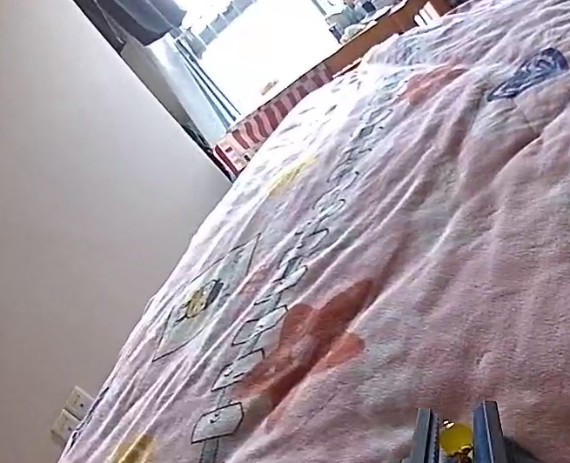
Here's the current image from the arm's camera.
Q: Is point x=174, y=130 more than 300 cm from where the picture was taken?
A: No.
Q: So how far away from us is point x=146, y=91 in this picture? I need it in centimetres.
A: 222.1 cm.
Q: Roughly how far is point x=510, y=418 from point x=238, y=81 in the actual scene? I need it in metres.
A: 3.119 m.
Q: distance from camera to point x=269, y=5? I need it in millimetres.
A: 2817 mm.
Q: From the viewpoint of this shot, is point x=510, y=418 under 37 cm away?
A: Yes.
